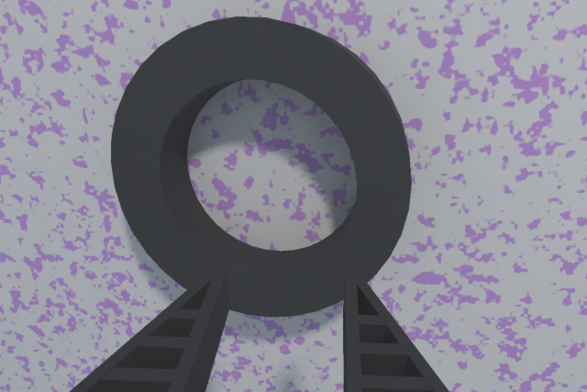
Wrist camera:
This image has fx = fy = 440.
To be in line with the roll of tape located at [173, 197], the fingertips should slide 52 millimetres to the left.
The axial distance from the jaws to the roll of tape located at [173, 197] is 60 millimetres.
